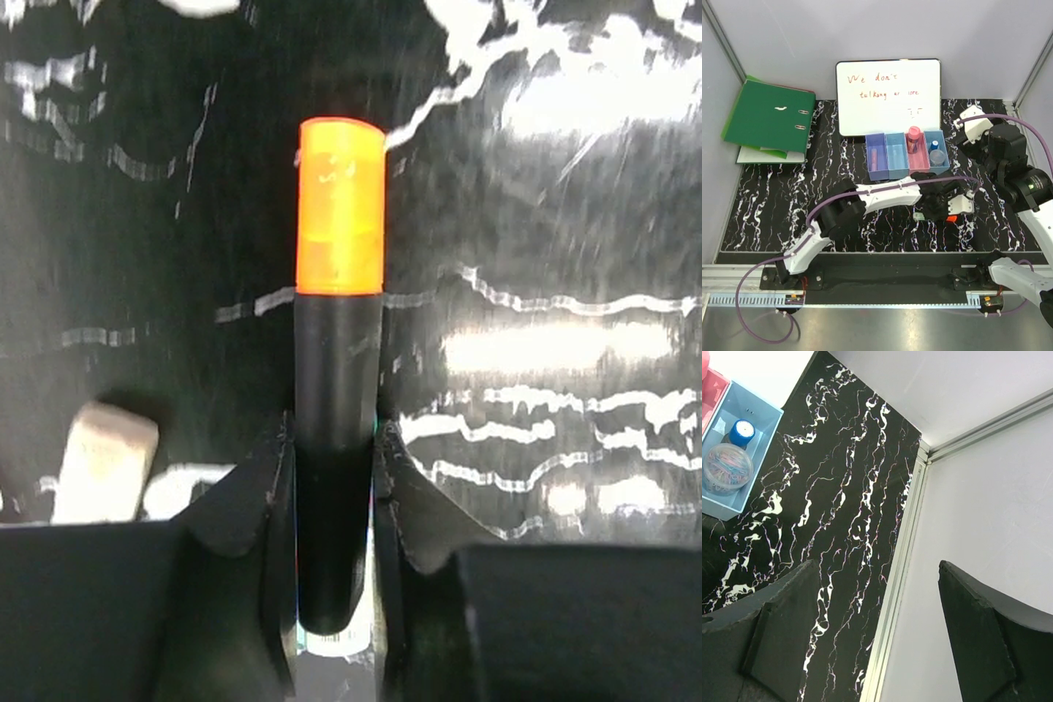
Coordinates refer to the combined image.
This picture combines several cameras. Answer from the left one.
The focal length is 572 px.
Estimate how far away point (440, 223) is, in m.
0.134
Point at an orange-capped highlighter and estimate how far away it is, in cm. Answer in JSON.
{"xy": [340, 205], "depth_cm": 11.0}
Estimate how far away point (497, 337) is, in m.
0.145
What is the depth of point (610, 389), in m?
0.150
